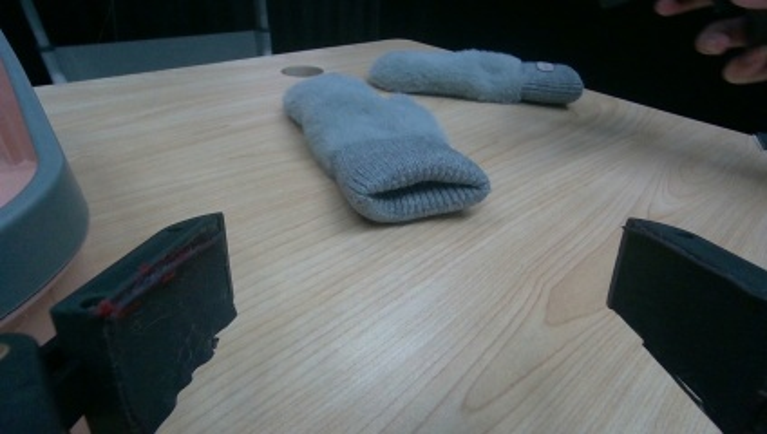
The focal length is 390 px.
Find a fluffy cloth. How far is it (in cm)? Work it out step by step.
Pixel: (480, 76)
Opposite edges: (376, 64), (582, 86)
Size in the image = √((582 − 376)² + (86 − 64)²) = 207 px
True size ≈ 21.3 cm
Distance = focal length × true size ÷ size in the image = 390 × 21.3 ÷ 207 = 40.1 cm
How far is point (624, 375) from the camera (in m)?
0.15
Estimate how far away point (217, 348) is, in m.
0.15
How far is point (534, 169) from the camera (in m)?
0.29
